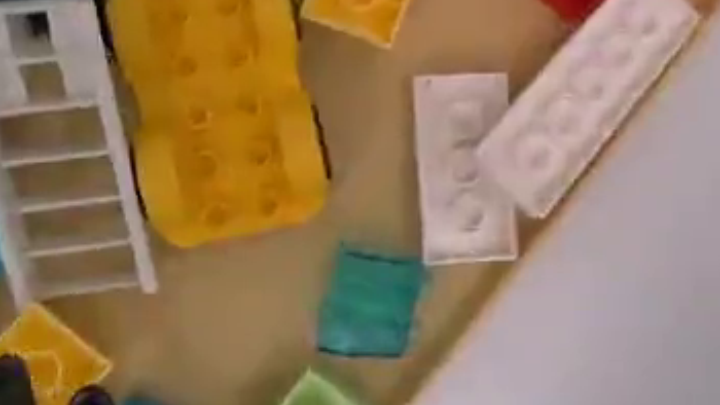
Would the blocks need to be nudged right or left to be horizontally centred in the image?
Left
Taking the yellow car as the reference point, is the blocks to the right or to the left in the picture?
Right
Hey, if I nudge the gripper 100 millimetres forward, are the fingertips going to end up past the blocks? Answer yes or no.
No
